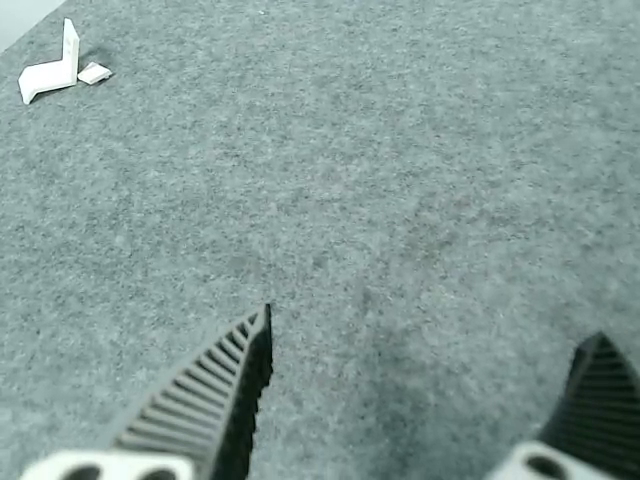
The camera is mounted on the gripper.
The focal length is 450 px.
(1) Give me the range from the camera to the point at (472, 388).
Solution: Around 172 millimeters.
(2) How far does the camera sit from the point at (245, 184)?
Solution: Around 247 millimeters.
(3) how far is it the point at (540, 121) to the point at (392, 244)
Solution: Around 112 millimeters.
(4) Looking at this photo, what's the depth of the point at (392, 244)?
Solution: Around 213 millimeters.
(5) Looking at this photo, what's the depth of the point at (540, 121)?
Solution: Around 244 millimeters.
